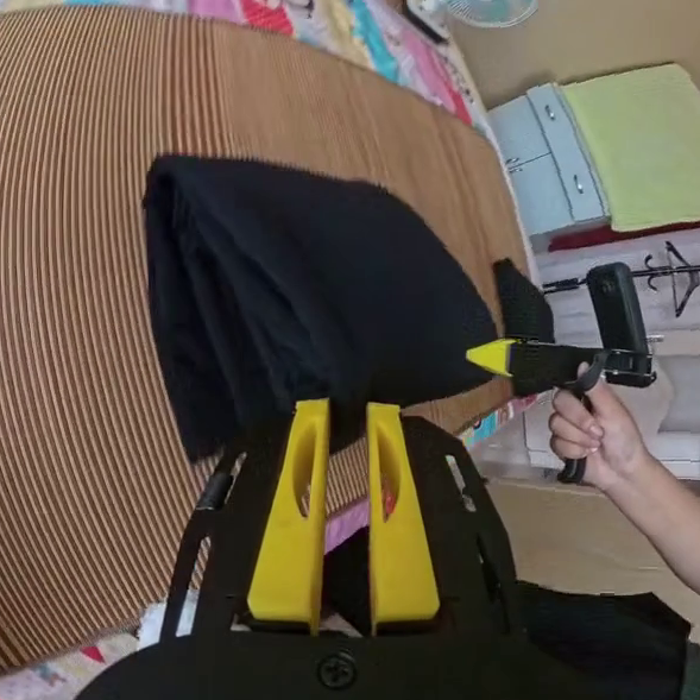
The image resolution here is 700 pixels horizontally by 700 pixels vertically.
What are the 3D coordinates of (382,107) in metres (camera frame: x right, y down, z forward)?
(0.071, -0.572, 0.683)

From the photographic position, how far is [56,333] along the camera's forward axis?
26.0 cm

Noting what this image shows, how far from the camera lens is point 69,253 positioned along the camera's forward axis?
0.904 feet

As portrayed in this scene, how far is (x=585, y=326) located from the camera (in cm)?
222.0

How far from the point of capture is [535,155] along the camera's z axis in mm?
1801

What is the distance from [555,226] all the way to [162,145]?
7.214ft

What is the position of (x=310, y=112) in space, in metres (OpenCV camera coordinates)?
(-0.070, -0.435, 0.532)

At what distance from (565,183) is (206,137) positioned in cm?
215.7

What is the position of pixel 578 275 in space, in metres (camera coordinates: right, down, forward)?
(1.659, -0.612, 2.122)

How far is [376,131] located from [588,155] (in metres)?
1.855

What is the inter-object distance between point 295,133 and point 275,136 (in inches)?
1.73

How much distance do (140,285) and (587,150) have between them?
2.435m

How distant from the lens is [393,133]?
2.275 ft

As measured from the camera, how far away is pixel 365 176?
0.610m

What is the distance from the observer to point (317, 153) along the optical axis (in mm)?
531

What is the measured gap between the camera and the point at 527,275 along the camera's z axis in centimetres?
104.8

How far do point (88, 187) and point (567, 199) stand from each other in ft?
7.594

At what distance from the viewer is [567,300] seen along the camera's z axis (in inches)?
89.37
